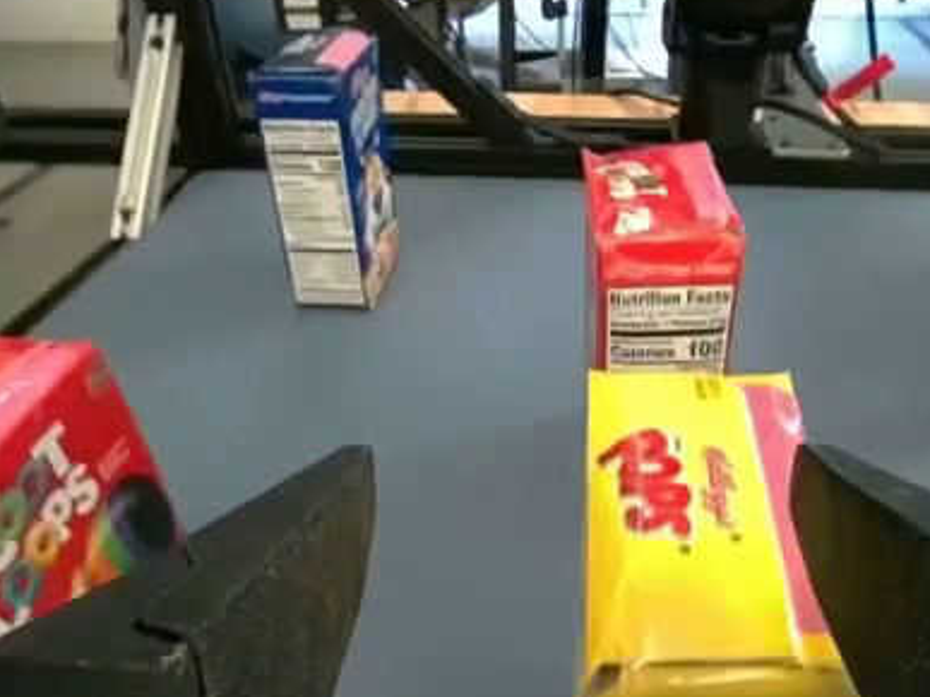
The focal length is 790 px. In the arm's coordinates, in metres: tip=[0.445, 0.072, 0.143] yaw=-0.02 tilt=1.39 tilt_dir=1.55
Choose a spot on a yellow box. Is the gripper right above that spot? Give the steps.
Yellow box: at (698, 563)
Where the gripper would land: (600, 579)
Offset right in the picture ≈ 0.015 m
Offset up in the picture ≈ 0.002 m
Picture right, in the arm's axes = (cos(yaw), sin(yaw)) = (cos(-0.02), sin(-0.02)) = (1.000, -0.020)
Picture up, in the arm's axes = (-sin(yaw), cos(yaw)) = (0.020, 1.000)
Move = offset right × picture right + offset up × picture up = 0.015 × (1.000, -0.020) + 0.002 × (0.020, 1.000) = (0.015, 0.002) m
New position = tip + move = (0.445, 0.072) + (0.015, 0.002) = (0.460, 0.074) m
Length of the move = √(0.015² + 0.002²) = 0.015 m
Lined up (within 0.02 m)? 0.015 < 0.02, so yes
